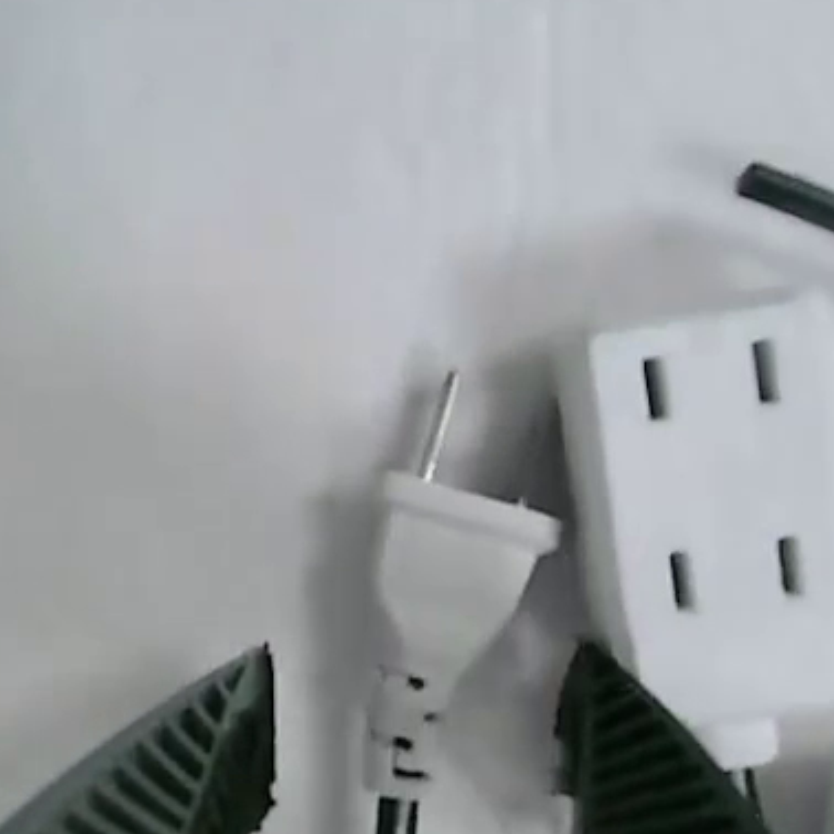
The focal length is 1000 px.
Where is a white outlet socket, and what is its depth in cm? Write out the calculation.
Location: (696, 418)
Endpoints: (686, 317), (746, 763)
Size in pixels = √((746 - 686)² + (763 - 317)²) = 450 px
Actual size ≈ 5.6 cm
Distance = focal length · actual size / size in pixels = 1000 · 5.6 / 450 = 12.4 cm
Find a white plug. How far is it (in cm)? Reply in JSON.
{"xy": [460, 552], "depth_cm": 12.9}
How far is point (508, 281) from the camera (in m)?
0.14
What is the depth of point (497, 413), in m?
0.14
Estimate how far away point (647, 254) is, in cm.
13.3
